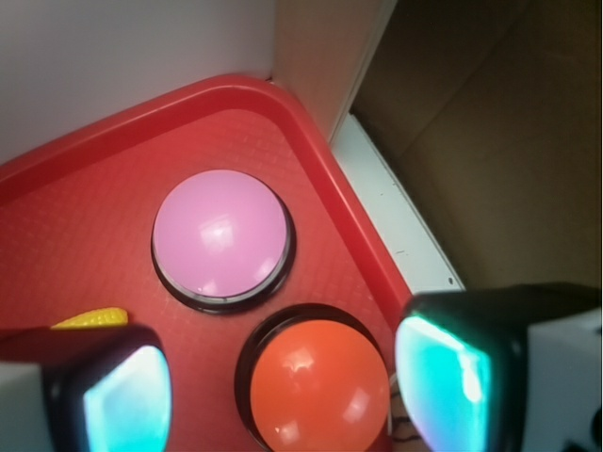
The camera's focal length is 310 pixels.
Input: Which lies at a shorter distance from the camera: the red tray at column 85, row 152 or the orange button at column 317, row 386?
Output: the orange button
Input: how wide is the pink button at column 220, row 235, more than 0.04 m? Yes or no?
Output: yes
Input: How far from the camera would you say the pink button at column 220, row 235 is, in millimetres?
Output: around 161 mm
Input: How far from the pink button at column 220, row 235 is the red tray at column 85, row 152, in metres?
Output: around 0.12 m
